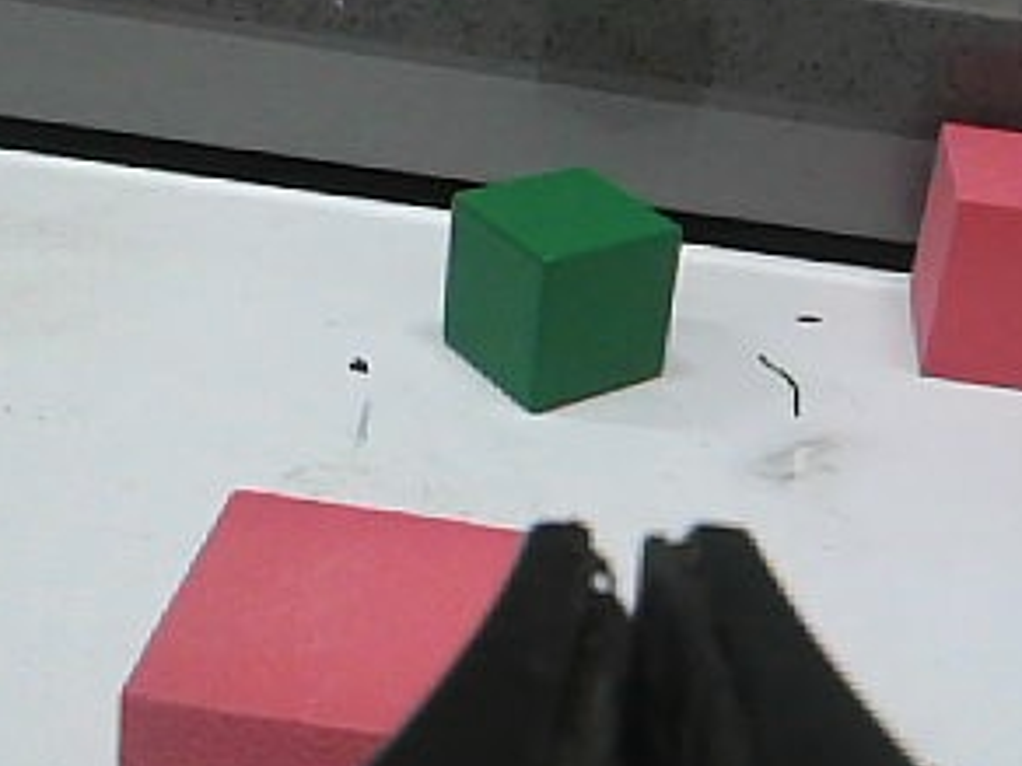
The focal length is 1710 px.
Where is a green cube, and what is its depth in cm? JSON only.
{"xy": [565, 264], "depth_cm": 46.0}
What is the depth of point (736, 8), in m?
0.551
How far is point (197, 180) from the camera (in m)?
0.585
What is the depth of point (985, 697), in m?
0.393
